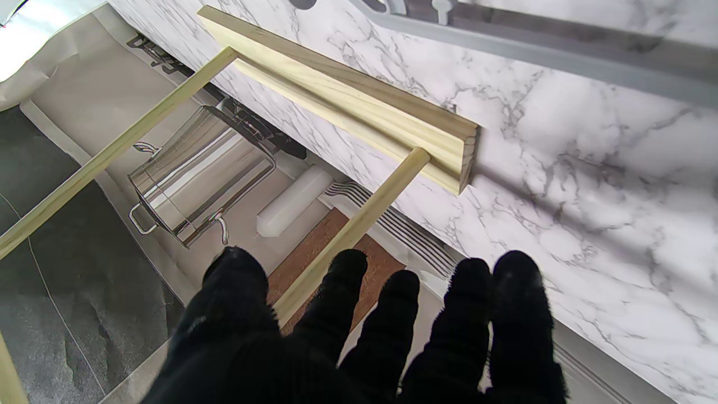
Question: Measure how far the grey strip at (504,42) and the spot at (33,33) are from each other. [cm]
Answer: 113.1

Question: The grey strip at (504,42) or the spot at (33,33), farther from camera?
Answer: spot at (33,33)

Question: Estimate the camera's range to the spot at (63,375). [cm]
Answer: 49.2

